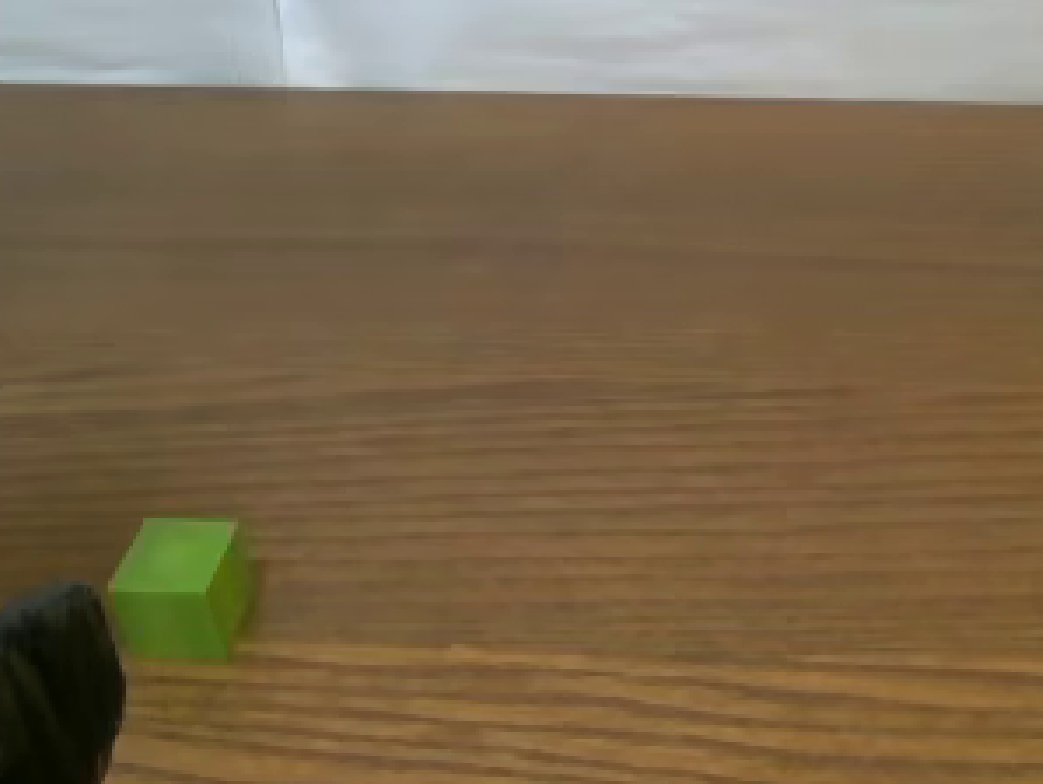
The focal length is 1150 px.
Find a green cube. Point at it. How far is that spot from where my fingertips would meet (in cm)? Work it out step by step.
Where the fingertips would meet: pixel (673, 651), depth ≈ 9.9 cm
Green cube: pixel (180, 593), depth ≈ 30.2 cm
Forward = object depth - fingertip depth = 30.2 - 9.9 = 20.3 cm
Right of the fingertips ≈ -13.0 cm
Down from the fingertips ≈ 4.7 cm
Distance = sqrt(forward^2 + right^2 + down^2) = sqrt(20.3^2 + (-13.0)^2 + 4.7^2) = 24.6 cm
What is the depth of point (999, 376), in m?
0.428
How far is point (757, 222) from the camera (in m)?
0.527
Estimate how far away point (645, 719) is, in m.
0.298
